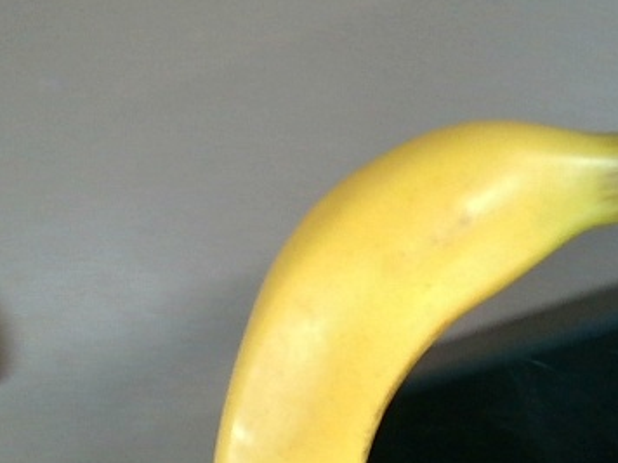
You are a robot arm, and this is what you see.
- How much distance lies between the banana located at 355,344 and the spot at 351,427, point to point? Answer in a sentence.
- The real-world distance between the banana located at 355,344 and the spot at 351,427 is approximately 1.8 cm.
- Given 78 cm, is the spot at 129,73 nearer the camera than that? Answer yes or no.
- yes
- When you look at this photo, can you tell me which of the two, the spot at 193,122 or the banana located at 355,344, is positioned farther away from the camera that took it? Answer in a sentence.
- Ranking the spot at 193,122 and the banana located at 355,344 by depth, the farther comes out as the spot at 193,122.
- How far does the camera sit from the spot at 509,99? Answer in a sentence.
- The range from the camera to the spot at 509,99 is 30.7 cm.
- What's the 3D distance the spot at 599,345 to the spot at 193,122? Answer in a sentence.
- The actual distance between the spot at 599,345 and the spot at 193,122 is close to 21.5 cm.
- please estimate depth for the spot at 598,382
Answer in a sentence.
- Relative to the camera, the spot at 598,382 sits at a depth of 29.8 cm.
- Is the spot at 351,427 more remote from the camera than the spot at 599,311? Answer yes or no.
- no
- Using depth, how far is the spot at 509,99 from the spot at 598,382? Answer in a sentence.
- distance from the spot at 509,99 to the spot at 598,382 is roughly 13.5 cm
